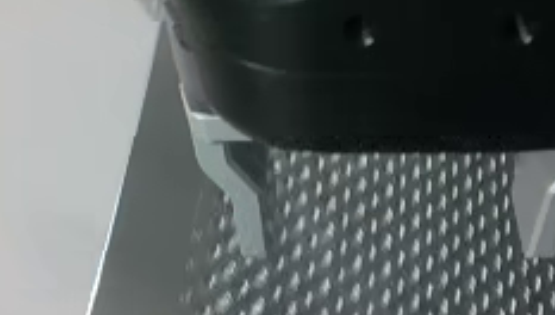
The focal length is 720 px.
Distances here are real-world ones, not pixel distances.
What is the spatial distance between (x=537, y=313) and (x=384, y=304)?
0.357ft

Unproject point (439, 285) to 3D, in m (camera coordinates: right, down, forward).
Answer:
(0.107, 0.084, 0.468)

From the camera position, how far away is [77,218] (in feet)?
1.490

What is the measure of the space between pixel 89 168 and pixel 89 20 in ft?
0.420

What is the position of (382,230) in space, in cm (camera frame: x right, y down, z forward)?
(7.0, 4.9, 48.1)

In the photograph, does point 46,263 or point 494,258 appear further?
point 494,258

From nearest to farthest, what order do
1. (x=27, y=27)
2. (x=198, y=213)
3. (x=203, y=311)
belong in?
(x=203, y=311) < (x=198, y=213) < (x=27, y=27)

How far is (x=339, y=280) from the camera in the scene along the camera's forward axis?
454 mm

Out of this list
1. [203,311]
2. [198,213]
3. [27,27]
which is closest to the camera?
[203,311]

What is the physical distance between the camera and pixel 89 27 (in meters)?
0.544

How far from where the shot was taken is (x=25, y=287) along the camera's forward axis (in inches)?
16.73

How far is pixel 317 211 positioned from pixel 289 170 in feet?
0.115

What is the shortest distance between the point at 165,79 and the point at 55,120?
0.076 meters

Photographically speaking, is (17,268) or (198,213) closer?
(17,268)

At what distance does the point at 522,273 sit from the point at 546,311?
3.1 cm

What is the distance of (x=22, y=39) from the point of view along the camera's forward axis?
52.7 centimetres

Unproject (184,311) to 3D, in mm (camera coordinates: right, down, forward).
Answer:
(-54, 90, 424)

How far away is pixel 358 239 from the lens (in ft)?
1.557

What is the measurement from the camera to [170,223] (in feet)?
1.492

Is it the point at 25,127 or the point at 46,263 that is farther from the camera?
the point at 25,127

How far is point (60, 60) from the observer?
522 mm

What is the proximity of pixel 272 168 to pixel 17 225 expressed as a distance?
0.161 m

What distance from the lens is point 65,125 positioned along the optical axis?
1.614 ft
